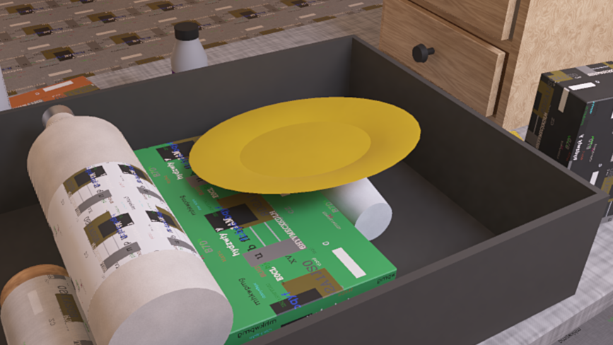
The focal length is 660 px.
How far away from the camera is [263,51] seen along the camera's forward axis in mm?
1089

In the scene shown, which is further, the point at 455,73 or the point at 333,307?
the point at 455,73

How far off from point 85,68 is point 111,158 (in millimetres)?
2066

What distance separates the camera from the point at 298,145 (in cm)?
69.5

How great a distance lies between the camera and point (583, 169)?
663mm

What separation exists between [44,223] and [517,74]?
59.5 cm

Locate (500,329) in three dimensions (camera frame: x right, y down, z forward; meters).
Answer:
(0.175, 0.142, 0.592)

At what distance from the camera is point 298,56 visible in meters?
0.813

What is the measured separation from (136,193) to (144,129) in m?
0.278

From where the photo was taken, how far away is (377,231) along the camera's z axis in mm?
677

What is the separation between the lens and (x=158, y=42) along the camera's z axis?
264.7 centimetres

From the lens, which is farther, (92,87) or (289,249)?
(92,87)

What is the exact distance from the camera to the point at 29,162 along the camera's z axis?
56.1cm

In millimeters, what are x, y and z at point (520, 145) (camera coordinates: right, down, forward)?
(208, -26, 636)

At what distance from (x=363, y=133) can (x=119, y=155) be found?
27.4 cm

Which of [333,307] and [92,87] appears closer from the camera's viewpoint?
[333,307]

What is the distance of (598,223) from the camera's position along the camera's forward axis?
58.5 cm

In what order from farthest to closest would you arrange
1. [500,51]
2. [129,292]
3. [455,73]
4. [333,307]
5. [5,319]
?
[455,73]
[500,51]
[5,319]
[333,307]
[129,292]

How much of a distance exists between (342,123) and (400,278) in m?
0.290

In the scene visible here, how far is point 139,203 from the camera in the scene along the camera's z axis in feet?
1.571

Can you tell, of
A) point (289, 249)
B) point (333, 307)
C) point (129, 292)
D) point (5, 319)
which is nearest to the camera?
point (129, 292)

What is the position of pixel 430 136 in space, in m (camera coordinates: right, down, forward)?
(0.143, -0.042, 0.756)

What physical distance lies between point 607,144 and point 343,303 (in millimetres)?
360
